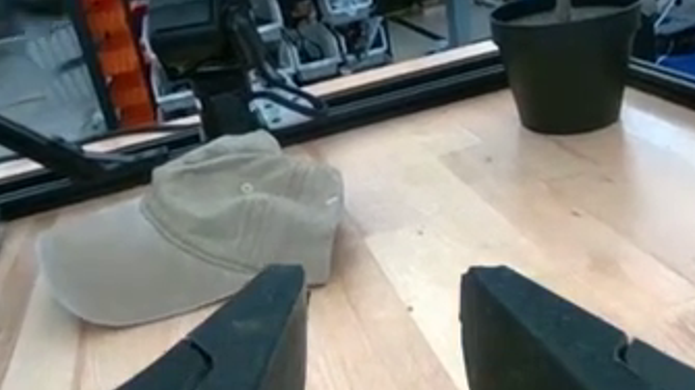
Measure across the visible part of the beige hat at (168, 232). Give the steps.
Actual span ≈ 19.8 cm
Edge pixels: (41, 261), (341, 195)
Span in pixels = √((341 - 41)² + (261 - 195)²) = 307 px
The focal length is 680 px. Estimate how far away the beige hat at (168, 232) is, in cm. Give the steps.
Distance from the camera = focal length × actual span / span in pixels = 680 × 19.8 / 307 = 43.9 cm
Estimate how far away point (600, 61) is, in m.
0.51
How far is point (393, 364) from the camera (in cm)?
34.0
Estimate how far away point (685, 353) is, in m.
0.30
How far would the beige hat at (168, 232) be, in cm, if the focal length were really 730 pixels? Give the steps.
Distance from the camera = focal length × actual span / span in pixels = 730 × 19.8 / 307 = 47.1 cm
